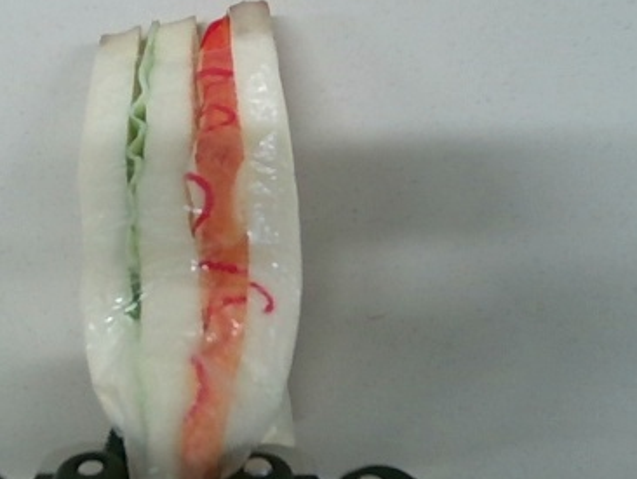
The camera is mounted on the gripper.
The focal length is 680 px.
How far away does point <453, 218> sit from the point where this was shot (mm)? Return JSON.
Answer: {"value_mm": 217}
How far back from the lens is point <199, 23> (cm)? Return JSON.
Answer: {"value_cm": 19.2}
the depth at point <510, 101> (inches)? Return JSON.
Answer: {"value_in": 8.2}
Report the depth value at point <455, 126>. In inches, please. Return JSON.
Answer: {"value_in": 8.2}
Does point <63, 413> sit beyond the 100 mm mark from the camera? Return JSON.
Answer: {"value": true}
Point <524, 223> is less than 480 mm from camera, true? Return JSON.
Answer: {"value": true}
